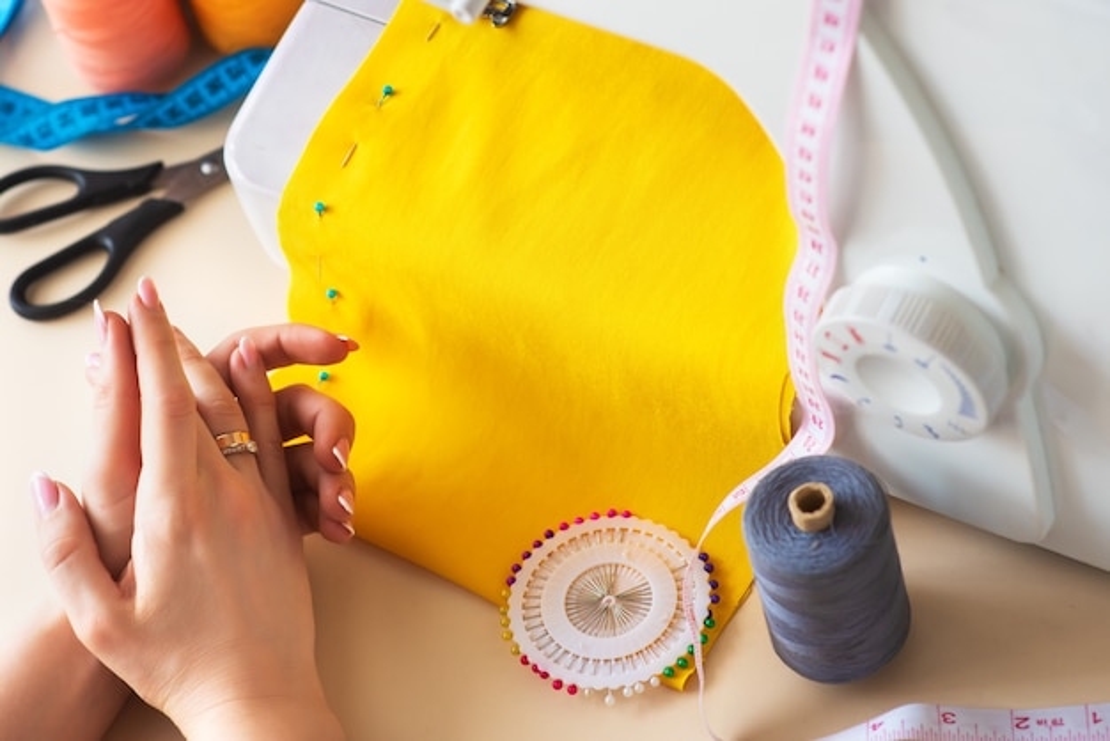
the gray thread spool near (827, 568) max extent:
8 cm
the pin wheel holder near (605, 605) est. width:
8 cm
estimated 3D distance, the gray thread spool near (827, 568) to the pin wheel holder near (605, 605):
12 cm
sensor-to-pin wheel holder near (605, 605) distance:
92 cm
required jaw opening for the gray thread spool near (827, 568):
5 cm
